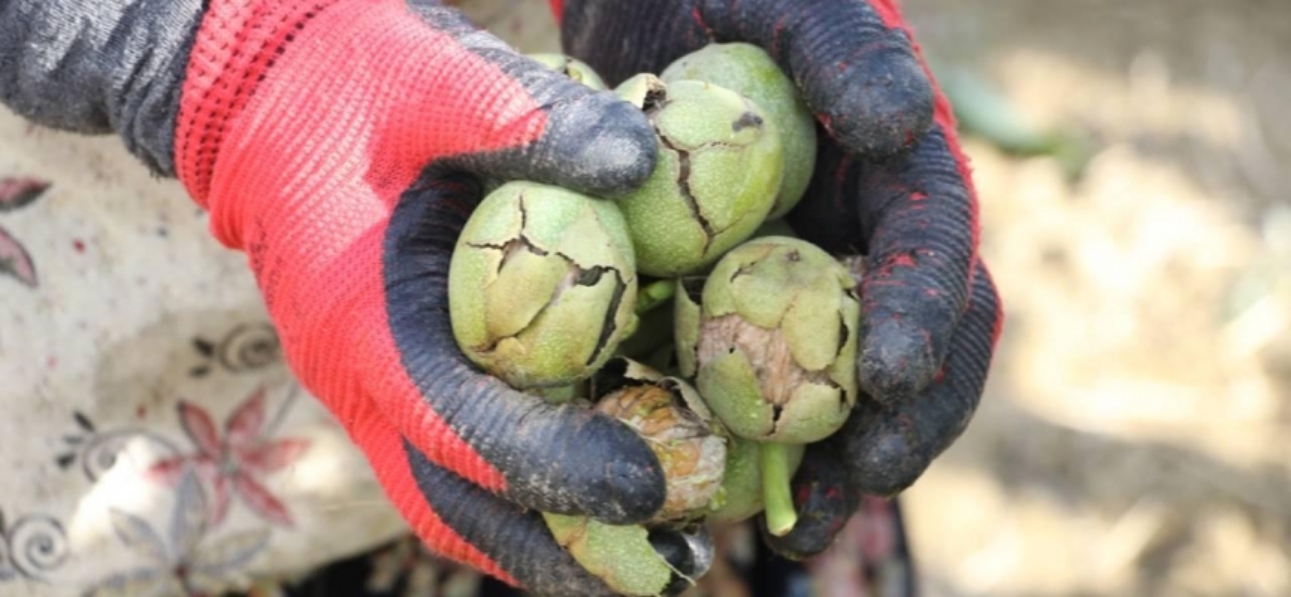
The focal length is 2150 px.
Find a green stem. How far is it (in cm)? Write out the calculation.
Position in the image: (777, 488)
Opposite edges: (771, 442), (782, 536)
Span in pixels = sqrt((782 - 771)^2 + (536 - 442)^2) = 95 px
True span: about 2.4 cm
Distance from the camera = focal length * true span / span in pixels = 2150 * 2.4 / 95 = 54.3 cm
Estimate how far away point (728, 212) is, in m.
0.527
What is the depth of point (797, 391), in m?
0.522
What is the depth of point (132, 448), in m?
0.639
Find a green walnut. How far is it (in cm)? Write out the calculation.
Position in the image: (541, 285)
Opposite edges: (526, 387), (556, 187)
Span in pixels = sqrt((556 - 526)^2 + (387 - 187)^2) = 202 px
True span: about 4.7 cm
Distance from the camera = focal length * true span / span in pixels = 2150 * 4.7 / 202 = 50.0 cm
